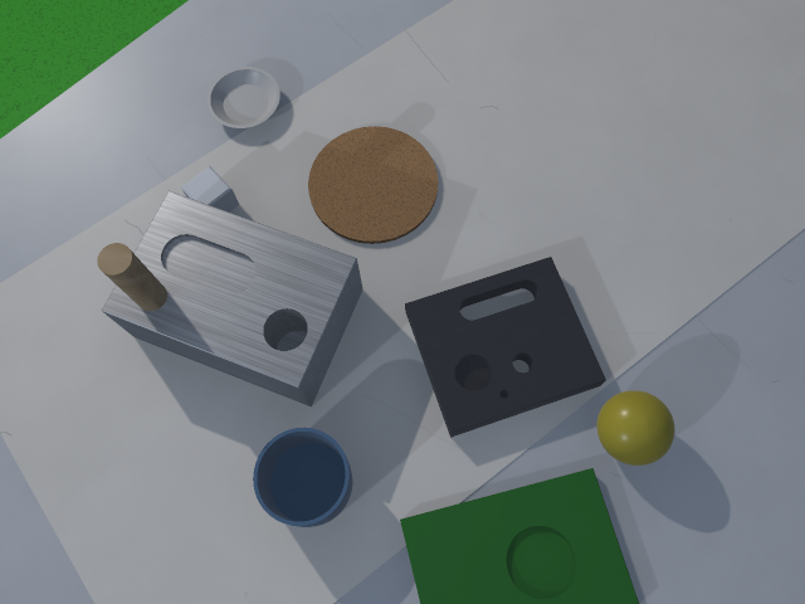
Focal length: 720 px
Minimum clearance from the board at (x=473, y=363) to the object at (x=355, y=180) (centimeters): 5
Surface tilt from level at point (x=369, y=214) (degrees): 0
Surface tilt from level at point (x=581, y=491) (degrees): 0
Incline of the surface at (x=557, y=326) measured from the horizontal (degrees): 0
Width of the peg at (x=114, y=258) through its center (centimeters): 2
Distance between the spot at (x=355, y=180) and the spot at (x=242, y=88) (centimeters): 11
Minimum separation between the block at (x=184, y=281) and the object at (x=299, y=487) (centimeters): 2
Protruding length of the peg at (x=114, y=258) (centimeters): 5
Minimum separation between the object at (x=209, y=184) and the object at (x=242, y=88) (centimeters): 4
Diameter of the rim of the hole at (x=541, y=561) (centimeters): 4
